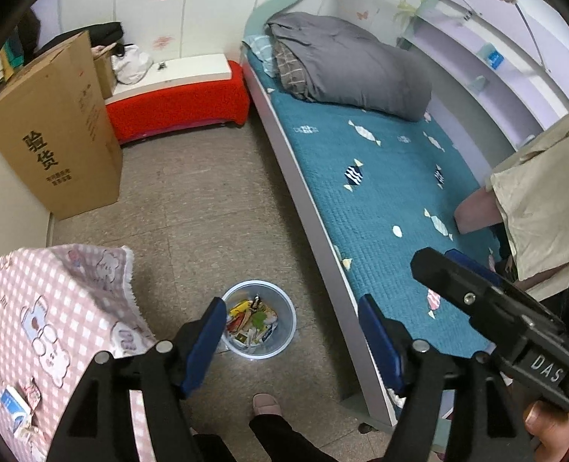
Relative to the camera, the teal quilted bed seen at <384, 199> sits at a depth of 76.4 centimeters.
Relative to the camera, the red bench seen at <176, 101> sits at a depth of 97.8 centimeters.
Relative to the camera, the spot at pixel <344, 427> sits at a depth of 75.2 centimeters.
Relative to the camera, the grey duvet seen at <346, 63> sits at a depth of 78.5 centimeters.
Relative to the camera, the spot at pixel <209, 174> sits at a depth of 115.5 centimeters.
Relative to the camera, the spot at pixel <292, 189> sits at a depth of 85.2 centimeters.
